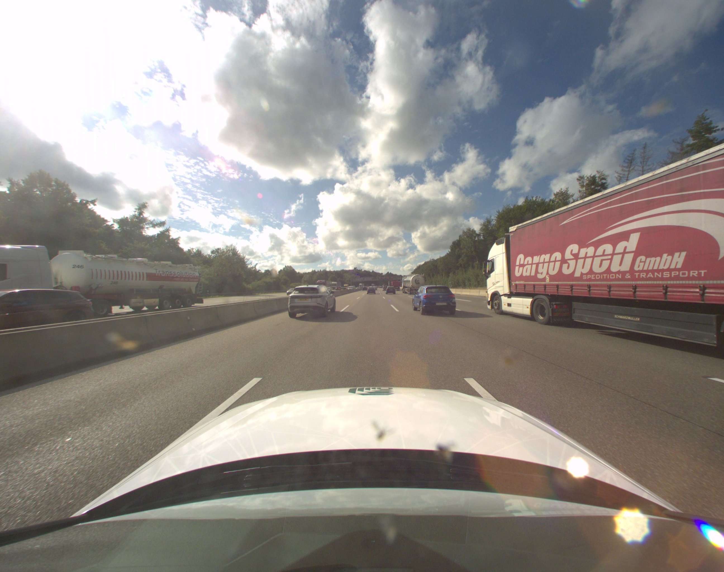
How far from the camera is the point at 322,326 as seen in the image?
411 inches

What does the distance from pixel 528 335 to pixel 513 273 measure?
5143 millimetres

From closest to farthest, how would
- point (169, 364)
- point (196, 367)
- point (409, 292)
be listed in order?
point (196, 367) → point (169, 364) → point (409, 292)

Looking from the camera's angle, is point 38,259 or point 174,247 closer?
point 38,259

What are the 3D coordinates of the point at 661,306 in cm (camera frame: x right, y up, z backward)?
(712, -52, -654)

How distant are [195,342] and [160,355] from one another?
148cm

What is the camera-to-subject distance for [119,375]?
16.0 feet

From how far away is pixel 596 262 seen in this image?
766 cm

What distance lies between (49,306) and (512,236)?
62.8ft

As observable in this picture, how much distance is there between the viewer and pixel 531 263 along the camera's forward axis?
424 inches

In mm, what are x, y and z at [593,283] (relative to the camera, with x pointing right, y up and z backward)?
(6485, 34, -7755)

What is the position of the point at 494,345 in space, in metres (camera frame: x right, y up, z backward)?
(3.13, -1.49, -6.66)

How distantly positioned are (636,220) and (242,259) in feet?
225

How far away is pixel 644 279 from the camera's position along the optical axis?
631 cm

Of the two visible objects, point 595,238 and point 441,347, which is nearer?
point 441,347

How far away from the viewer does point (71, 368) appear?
528cm

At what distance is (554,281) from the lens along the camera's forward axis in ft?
30.7

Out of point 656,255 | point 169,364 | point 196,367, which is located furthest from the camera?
point 656,255

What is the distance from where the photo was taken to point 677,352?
18.9 feet

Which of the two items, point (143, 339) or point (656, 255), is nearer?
point (656, 255)

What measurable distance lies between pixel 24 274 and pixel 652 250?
2353 cm

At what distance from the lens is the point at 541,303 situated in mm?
10197

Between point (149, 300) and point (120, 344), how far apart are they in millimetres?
16272
